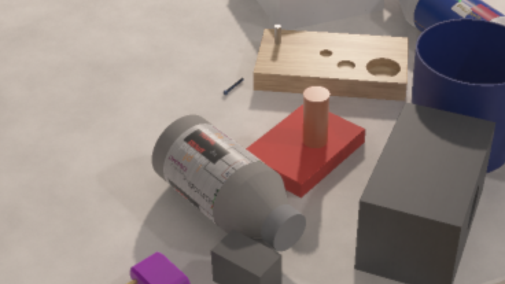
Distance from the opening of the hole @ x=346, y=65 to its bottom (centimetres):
0.3 centimeters
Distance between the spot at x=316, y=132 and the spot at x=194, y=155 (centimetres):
10.5 centimeters
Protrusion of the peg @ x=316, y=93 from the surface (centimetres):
4.6 centimeters
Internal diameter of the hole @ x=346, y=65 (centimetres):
1.6 centimeters
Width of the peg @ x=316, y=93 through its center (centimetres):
2.0 centimeters
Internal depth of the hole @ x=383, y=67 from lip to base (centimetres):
0.9 centimeters
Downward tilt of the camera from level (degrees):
40°
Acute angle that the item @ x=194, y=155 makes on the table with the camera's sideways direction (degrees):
49°
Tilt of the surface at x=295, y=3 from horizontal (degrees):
90°
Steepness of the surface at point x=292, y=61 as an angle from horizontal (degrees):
0°
